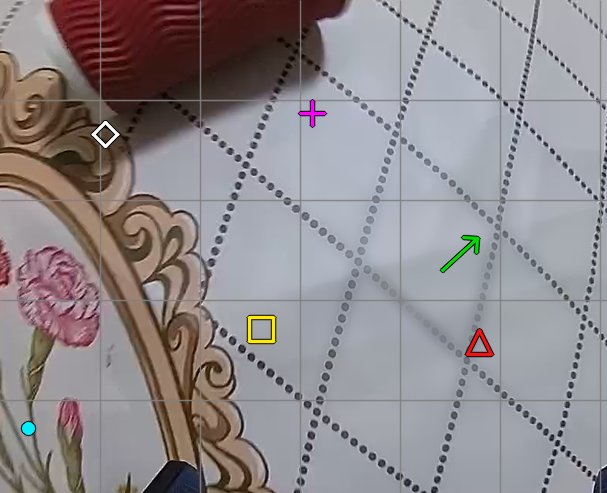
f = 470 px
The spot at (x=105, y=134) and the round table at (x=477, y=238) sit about 6.8 inches from each other.
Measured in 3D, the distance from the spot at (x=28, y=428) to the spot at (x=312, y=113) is 7.2 inches.
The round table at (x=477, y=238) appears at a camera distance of 7.9 inches.
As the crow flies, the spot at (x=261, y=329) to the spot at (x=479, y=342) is 3.7 inches.
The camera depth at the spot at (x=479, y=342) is 7.5 inches.
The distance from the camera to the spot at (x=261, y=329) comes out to 7.3 inches.
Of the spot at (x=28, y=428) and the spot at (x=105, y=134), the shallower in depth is the spot at (x=28, y=428).
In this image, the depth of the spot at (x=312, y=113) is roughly 8.1 inches.
